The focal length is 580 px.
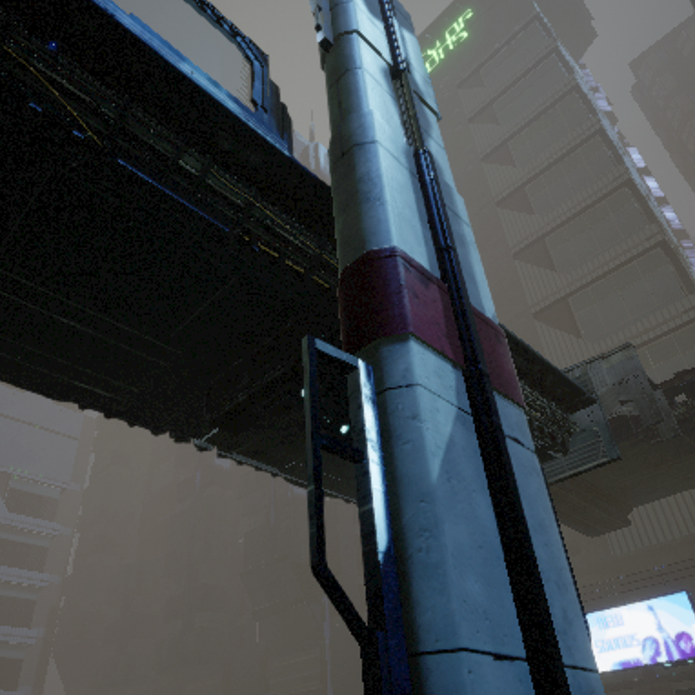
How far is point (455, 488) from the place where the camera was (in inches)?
172

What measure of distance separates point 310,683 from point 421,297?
43088 millimetres

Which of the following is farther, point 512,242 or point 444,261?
point 512,242

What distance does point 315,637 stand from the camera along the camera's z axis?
4183 cm

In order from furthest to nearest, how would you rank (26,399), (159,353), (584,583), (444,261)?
(26,399)
(584,583)
(159,353)
(444,261)

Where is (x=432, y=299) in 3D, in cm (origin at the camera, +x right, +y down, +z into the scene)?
(81, -45, 573)

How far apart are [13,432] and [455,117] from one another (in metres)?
61.0

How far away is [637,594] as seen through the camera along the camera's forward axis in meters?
28.8

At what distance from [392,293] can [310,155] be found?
246ft

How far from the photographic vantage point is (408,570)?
3.85 m

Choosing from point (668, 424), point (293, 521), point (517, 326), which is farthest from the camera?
point (293, 521)

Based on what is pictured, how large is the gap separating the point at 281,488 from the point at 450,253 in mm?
43360

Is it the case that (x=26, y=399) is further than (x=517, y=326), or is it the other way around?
(x=26, y=399)

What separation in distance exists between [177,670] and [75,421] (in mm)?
39126

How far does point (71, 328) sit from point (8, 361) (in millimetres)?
1287

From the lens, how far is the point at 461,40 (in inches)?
2445

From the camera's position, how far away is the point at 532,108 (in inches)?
1983

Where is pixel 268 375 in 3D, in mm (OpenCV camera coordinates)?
(-1053, 390, 7638)

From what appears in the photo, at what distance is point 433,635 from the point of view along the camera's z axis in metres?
3.57

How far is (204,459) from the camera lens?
59133mm

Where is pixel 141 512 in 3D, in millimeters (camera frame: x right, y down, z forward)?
(-26109, 20867, 71225)

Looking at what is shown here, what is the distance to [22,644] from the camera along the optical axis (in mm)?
58392

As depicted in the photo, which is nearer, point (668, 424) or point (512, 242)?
point (668, 424)
